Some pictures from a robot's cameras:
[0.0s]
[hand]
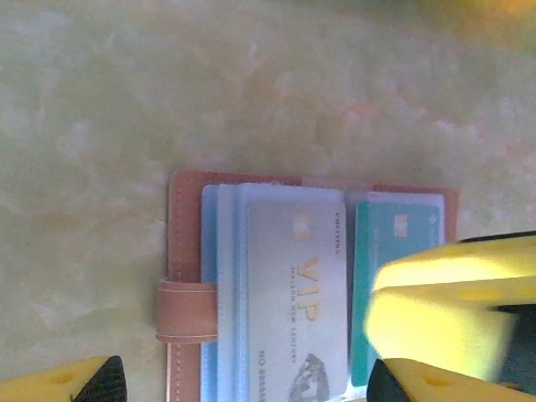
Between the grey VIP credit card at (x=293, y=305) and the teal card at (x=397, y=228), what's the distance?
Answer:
Approximately 2.8 in.
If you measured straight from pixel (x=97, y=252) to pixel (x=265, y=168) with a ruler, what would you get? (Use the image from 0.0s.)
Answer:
Approximately 3.1 in.
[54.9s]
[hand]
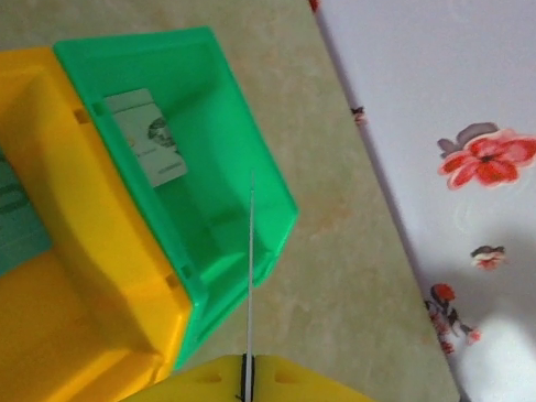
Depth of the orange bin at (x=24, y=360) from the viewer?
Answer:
Approximately 8.2 in.
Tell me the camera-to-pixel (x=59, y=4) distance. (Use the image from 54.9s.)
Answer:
Approximately 11.6 in.
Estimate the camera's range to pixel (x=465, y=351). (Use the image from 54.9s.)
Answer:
Approximately 26.1 in.
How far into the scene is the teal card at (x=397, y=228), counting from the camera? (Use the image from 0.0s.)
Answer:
Approximately 8.4 in.
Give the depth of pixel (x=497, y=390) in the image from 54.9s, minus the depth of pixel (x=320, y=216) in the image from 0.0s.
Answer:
18.4 in.
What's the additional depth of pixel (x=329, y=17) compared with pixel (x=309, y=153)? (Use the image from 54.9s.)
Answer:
Approximately 5.3 in.
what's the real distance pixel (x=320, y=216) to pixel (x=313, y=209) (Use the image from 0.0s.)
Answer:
Approximately 0.2 in.
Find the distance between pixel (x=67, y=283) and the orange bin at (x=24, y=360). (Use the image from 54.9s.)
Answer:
Approximately 1.8 in.
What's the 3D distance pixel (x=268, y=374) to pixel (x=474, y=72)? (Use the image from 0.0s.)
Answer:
Approximately 8.3 in.
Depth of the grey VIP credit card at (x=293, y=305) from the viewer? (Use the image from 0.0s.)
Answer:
Approximately 6.9 in.
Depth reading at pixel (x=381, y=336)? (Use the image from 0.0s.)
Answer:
Approximately 4.9 in.
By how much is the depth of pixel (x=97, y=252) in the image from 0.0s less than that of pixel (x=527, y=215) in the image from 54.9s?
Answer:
16.5 in.
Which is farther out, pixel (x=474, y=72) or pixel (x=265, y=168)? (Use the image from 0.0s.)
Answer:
Pixel (x=474, y=72).
